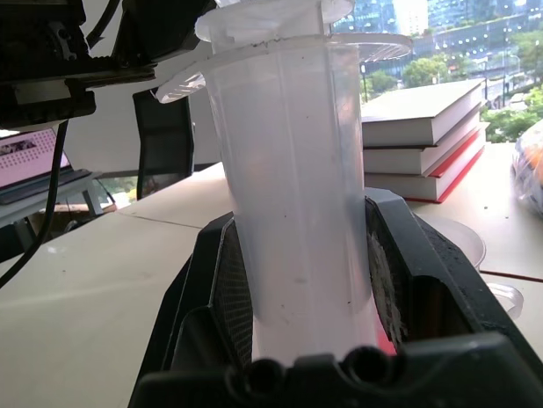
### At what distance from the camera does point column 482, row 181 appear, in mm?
about 441 millimetres

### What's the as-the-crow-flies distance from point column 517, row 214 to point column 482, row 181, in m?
about 0.099 metres

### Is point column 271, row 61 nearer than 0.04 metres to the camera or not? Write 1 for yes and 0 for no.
0

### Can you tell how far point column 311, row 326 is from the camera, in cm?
about 9.0 centimetres

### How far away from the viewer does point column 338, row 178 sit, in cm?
about 8.0 centimetres

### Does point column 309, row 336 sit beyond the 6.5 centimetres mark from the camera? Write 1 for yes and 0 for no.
1

